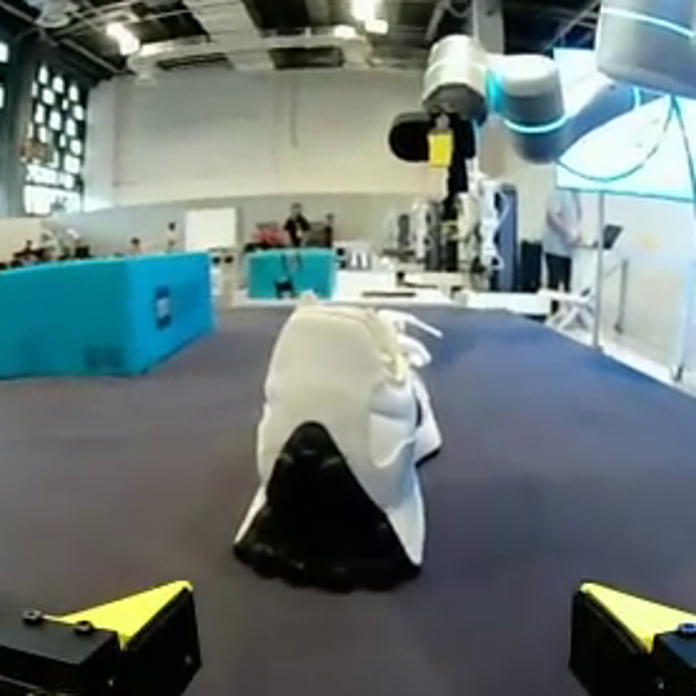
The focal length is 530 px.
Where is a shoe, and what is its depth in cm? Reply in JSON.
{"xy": [336, 436], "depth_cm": 21.5}
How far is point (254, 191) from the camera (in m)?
6.613
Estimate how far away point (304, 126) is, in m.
6.533
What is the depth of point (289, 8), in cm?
534.5
